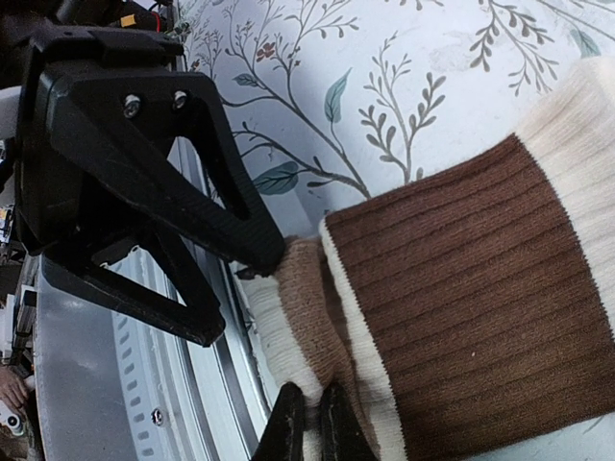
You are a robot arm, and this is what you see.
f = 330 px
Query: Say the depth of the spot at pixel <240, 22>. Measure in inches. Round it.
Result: 8 in
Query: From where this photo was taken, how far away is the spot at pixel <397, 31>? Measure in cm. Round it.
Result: 12 cm
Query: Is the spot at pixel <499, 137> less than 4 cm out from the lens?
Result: no
